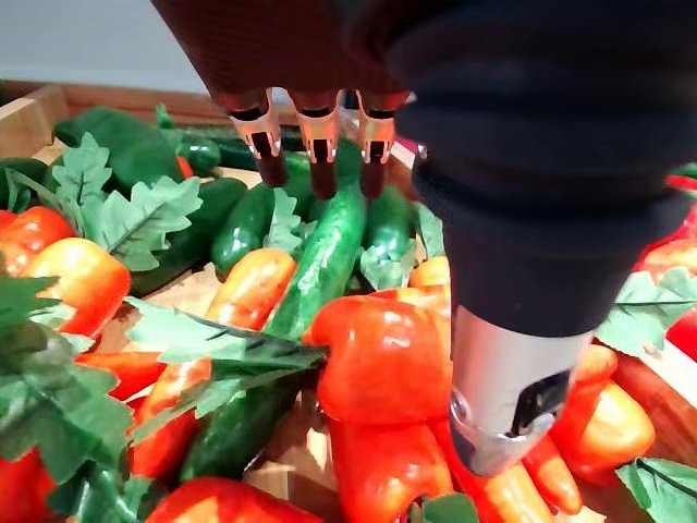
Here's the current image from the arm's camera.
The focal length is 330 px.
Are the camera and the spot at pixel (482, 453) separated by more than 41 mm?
yes
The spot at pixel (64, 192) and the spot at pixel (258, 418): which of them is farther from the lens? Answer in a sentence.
When the spot at pixel (64, 192) and the spot at pixel (258, 418) are compared by camera distance, the farther is the spot at pixel (64, 192).
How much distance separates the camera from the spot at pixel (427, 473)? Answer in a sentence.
Seen from the camera, the spot at pixel (427, 473) lies at a depth of 137 mm.
